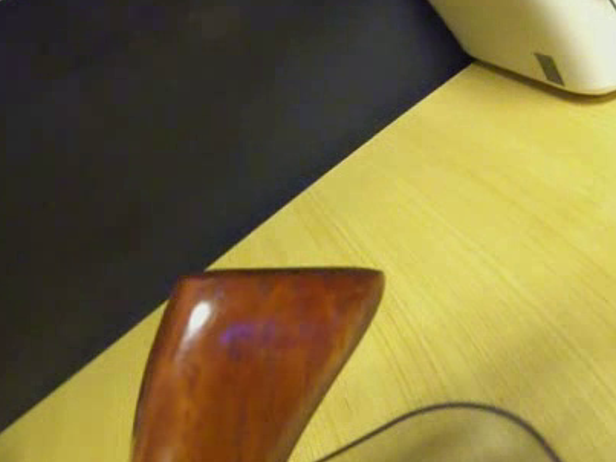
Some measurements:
The real-world distance between pixel <551, 331> and pixel <257, 126> is approximately 12.2 inches.
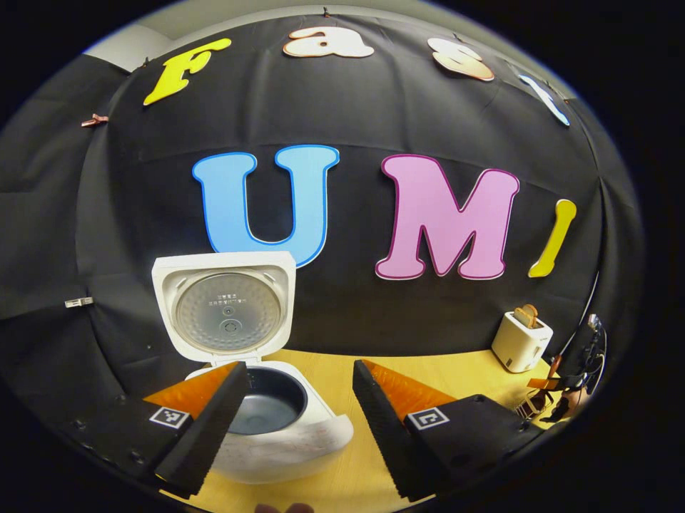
The real-world distance between pixel <212, 290> and pixel <141, 142> is approximately 22.5 inches.
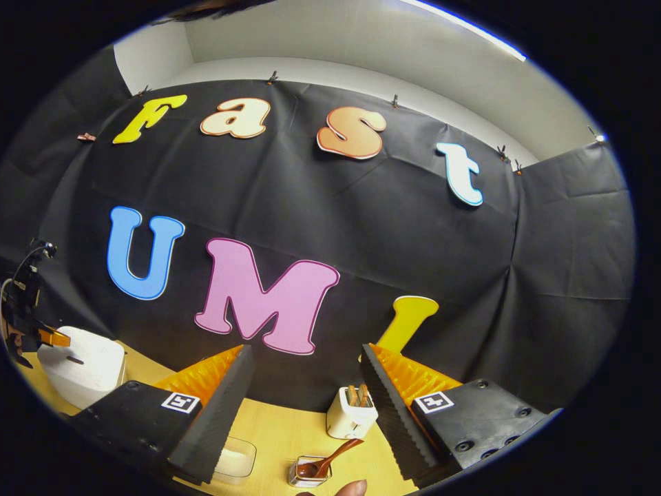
The real-world distance between pixel <281, 89> and pixel <231, 314> is approximately 35.0 inches.
